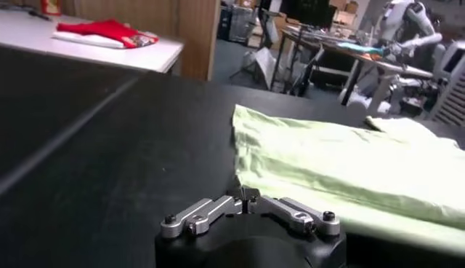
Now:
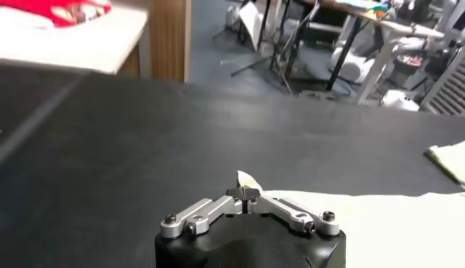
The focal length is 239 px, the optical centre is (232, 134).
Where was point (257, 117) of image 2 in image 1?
[257, 101]
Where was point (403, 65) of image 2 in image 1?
[408, 106]
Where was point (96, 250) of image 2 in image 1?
[164, 136]
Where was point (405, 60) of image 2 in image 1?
[410, 101]
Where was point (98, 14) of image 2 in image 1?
[150, 43]
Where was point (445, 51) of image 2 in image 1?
[434, 87]
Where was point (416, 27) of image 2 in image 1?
[407, 67]
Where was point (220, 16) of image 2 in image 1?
[237, 59]
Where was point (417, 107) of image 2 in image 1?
hidden
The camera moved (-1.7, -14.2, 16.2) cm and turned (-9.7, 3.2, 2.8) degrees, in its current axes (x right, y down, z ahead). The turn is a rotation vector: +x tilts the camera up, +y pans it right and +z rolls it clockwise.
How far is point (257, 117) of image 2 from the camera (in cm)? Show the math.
Match in image 1: (257, 101)
Lens distortion: small
Corrected for the turn = (257, 101) rotated by (9.7, -3.2, -2.8) degrees = (242, 58)
Disparity in y = 58 − 117 = -59 px
Pixels from centre = 58 − 134 = -76 px
Depth = (focal length × move down − pixels from centre × move ahead) ÷ disparity = (239 × (-14.2) − (-76) × 16.2) ÷ (-59) = (-3393.8 − (-1231.2)) ÷ (-59) = -2162.6 ÷ (-59) = 36.7 cm
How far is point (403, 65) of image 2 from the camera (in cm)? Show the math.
Match in image 1: (408, 106)
Lens distortion: small
Corrected for the turn = (408, 106) rotated by (9.7, -3.2, -2.8) degrees = (392, 57)
Disparity in x = 392 − 403 = -11 px
Pixels from centre = 392 − 232 = 160 px
Depth = (focal length × move right − pixels from centre × move ahead) ÷ disparity = (239 × (-1.7) − 160 × 16.2) ÷ (-11) = (-406.3 − 2592) ÷ (-11) = -2998.3 ÷ (-11) = 272.6 cm
